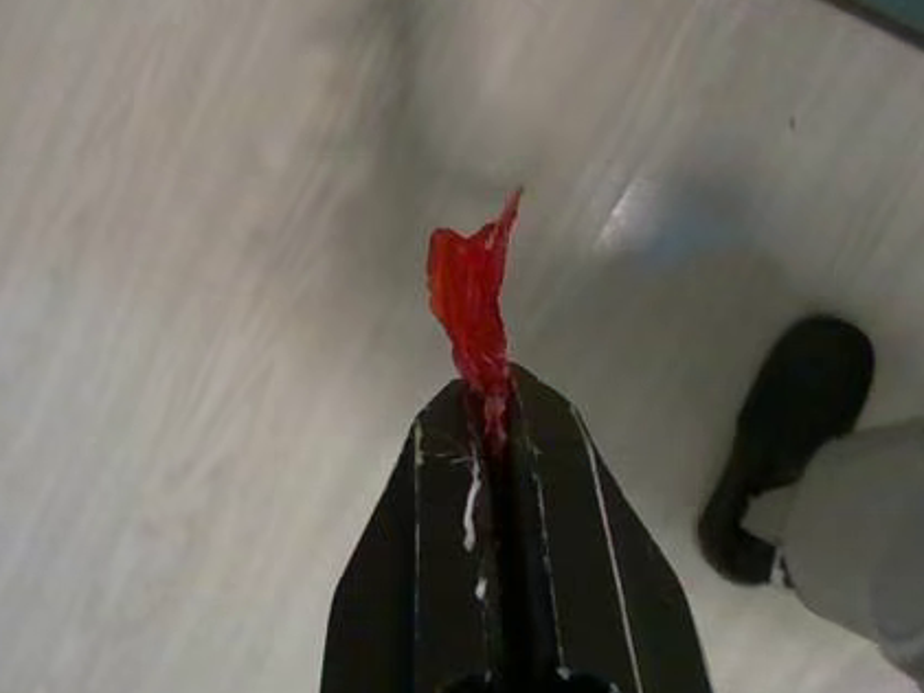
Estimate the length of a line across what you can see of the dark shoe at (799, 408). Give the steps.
Real size ≈ 18.7 cm
Edges: (714, 566), (847, 322)
Size in pixels = sqrt((847 - 714)^2 + (566 - 322)^2) = 278 px
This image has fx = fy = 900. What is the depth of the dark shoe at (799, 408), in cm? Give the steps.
Distance from the camera = focal length * real size / size in pixels = 900 * 18.7 / 278 = 60.5 cm
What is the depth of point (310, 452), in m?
0.67
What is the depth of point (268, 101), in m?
0.66
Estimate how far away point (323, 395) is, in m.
0.67
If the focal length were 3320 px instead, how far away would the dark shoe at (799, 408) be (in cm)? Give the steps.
Distance from the camera = focal length * real size / size in pixels = 3320 * 18.7 / 278 = 223.3 cm
